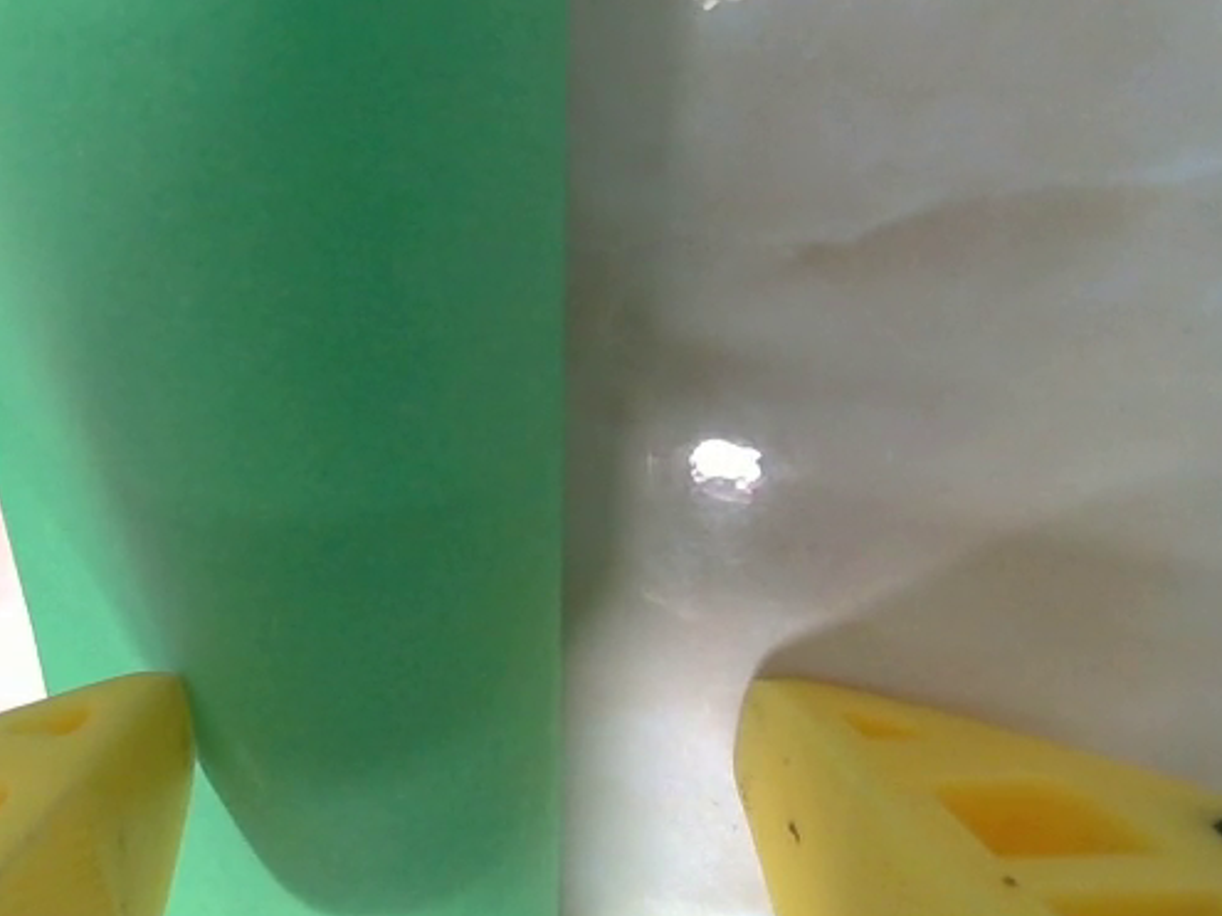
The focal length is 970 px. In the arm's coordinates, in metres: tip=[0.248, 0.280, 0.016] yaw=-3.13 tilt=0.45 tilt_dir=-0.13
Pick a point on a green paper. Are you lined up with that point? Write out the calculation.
Green paper: pixel (211, 13)
Spot straight below the gripper: (474, 718)
Offset right in the picture ≈ -0.015 m
Offset up in the picture ≈ 0.065 m
Picture right, in the arm's axes = (cos(yaw), sin(yaw)) = (cos(-3.13), sin(-3.13)) = (-1.000, -0.012)
Picture up, in the arm's axes = (-sin(yaw), cos(yaw)) = (0.012, -1.000)
Move = offset right × picture right + offset up × picture up = -0.015 × (-1.000, -0.012) + 0.065 × (0.012, -1.000) = (0.016, -0.065) m
Target = tip + move = (0.248, 0.280) + (0.016, -0.065) = (0.264, 0.215) m
Length of the move = √(0.016² + (-0.065)²) = 0.067 m
Lined up (within 0.02 m)? 0.067 ≥ 0.02, so no
